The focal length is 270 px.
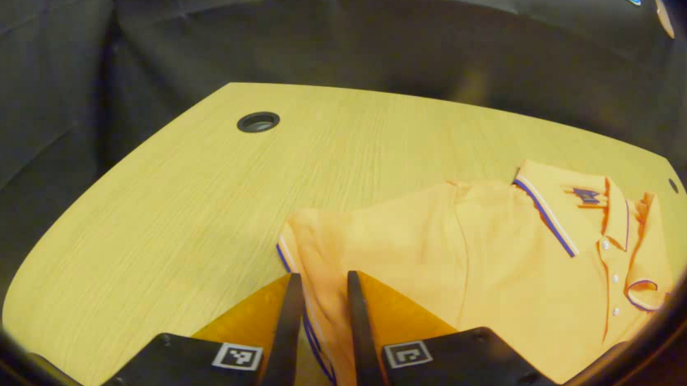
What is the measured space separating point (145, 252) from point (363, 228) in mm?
167

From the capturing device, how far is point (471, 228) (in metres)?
0.186

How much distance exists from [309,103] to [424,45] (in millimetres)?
224

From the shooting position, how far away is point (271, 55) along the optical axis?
42.7 cm

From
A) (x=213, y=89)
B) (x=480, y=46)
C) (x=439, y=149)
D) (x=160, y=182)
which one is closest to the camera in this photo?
(x=160, y=182)

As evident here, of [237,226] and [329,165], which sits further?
[329,165]

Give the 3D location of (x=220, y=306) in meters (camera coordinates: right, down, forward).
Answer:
(-0.071, 0.081, 0.133)

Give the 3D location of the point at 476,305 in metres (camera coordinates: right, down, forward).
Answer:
(0.088, 0.087, 0.143)

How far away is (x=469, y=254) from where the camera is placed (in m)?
0.171

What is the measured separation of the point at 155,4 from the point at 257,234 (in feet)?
2.190

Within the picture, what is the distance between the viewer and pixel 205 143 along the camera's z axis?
267 millimetres

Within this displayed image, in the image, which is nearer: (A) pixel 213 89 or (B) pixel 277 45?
(B) pixel 277 45

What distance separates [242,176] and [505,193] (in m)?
0.244

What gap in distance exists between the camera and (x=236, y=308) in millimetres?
102

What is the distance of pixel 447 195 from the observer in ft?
0.694

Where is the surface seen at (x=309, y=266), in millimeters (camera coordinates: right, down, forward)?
(-21, 55, 164)

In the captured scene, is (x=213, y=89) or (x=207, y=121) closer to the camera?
(x=207, y=121)

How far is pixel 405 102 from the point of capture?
35.8cm

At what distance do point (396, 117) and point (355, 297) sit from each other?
0.269 metres

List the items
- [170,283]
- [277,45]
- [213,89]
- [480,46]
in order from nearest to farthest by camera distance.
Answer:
1. [170,283]
2. [480,46]
3. [277,45]
4. [213,89]

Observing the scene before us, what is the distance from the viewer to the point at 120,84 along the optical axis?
488mm

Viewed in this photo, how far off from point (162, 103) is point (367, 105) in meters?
0.586

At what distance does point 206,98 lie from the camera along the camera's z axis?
362 millimetres
